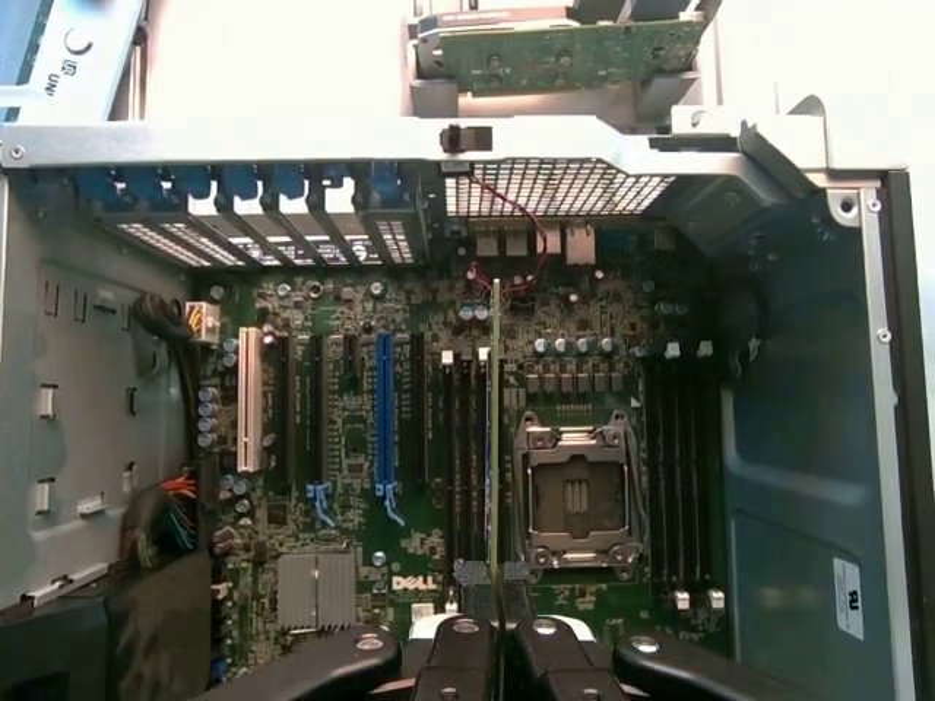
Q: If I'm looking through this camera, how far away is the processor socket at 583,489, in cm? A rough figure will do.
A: 35 centimetres
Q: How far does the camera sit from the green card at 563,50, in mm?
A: 329 millimetres
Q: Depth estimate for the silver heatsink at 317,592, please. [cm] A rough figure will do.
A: 34 centimetres
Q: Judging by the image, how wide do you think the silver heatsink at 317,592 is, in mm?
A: 45 millimetres
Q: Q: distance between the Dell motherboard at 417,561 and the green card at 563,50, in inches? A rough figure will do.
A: 12 inches
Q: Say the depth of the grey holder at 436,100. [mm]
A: 364 millimetres
